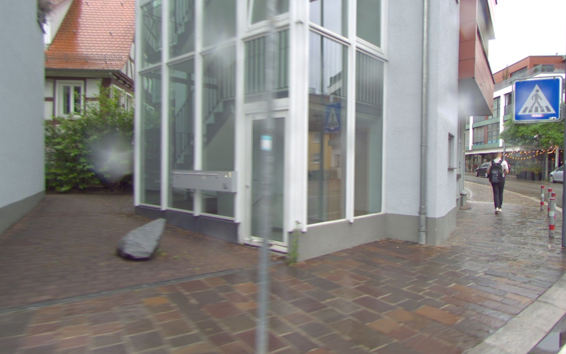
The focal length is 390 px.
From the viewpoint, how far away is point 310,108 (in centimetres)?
633

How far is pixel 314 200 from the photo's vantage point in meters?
8.93

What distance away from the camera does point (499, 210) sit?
11036 mm

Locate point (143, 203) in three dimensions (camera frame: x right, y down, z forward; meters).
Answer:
(-3.13, 0.58, 8.91)

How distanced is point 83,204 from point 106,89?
5922mm

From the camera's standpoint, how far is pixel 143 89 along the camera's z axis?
9.08 m

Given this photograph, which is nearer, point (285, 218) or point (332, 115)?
point (285, 218)

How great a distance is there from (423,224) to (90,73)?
521 inches

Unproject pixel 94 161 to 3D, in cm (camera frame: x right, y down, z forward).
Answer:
(-614, -50, 1301)

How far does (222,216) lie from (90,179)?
8.16m

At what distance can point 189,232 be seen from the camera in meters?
7.27

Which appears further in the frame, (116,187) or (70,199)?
(116,187)

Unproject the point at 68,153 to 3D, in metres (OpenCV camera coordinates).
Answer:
(-6.89, -0.73, 12.87)

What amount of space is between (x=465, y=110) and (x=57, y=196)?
13.3 m

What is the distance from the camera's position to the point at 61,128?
12975 millimetres

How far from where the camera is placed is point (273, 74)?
98.7 inches

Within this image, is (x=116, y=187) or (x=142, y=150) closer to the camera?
(x=142, y=150)

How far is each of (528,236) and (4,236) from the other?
30.7 feet

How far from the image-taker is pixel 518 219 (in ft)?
31.9

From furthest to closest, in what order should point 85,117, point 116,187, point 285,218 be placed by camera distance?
point 116,187, point 85,117, point 285,218

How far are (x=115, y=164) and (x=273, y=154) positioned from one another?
11770 millimetres

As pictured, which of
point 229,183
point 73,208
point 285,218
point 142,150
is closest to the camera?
point 285,218

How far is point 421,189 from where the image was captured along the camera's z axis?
7.01m
